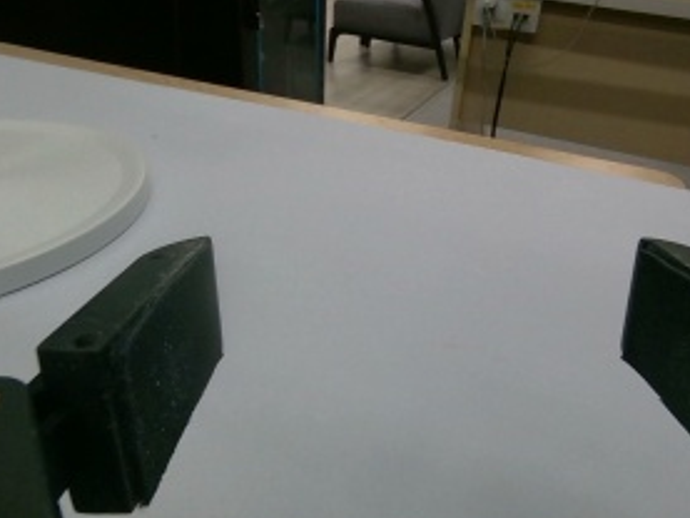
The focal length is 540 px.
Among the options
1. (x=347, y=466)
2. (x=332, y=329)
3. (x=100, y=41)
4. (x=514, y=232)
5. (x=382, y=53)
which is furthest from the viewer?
(x=382, y=53)

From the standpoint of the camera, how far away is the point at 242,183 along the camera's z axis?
33.9 centimetres

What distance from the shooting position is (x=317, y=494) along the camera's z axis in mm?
163

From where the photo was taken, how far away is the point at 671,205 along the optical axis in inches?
13.18

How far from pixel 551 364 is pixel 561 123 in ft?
4.460

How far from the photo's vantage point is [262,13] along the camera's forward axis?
1.632 meters

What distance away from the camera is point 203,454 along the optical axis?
0.174 m

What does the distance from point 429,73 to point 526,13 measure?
6.689ft

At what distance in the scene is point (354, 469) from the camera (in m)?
0.170

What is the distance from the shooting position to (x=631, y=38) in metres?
1.246

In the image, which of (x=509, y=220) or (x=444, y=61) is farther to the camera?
(x=444, y=61)

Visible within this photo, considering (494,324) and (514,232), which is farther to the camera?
(514,232)

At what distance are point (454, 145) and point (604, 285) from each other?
186mm

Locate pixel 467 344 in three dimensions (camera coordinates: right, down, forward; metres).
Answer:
(0.050, 0.035, 0.219)

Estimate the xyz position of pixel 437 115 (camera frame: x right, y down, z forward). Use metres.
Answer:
(0.453, -0.700, 2.604)

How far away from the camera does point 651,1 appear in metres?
1.181

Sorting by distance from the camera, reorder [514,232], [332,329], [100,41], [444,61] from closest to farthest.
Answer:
1. [332,329]
2. [514,232]
3. [100,41]
4. [444,61]

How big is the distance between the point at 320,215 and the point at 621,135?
4.314 feet

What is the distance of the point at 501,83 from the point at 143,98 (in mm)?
1156

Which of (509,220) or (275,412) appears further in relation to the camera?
(509,220)

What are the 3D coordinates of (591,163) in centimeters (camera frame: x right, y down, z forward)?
(21.0, -8.2, 44.2)

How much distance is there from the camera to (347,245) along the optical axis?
0.281m

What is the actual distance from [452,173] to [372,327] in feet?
0.564
